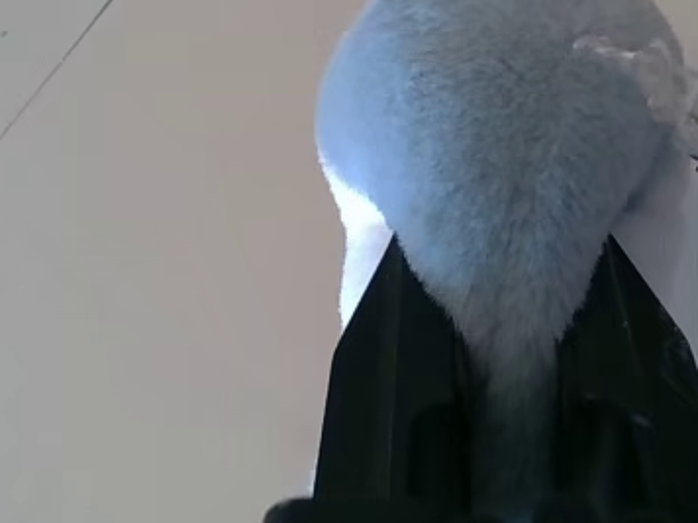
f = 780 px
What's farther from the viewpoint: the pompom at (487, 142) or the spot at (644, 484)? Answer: Farther: the pompom at (487, 142)
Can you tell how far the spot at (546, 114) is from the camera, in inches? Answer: About 3.8 inches from the camera.
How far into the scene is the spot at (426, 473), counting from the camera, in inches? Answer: I'd estimate 3.1 inches.
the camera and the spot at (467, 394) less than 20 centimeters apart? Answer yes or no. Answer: Yes.
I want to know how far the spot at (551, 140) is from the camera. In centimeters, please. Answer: 9.6 centimeters.
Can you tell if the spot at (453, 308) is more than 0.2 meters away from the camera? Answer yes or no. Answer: No.
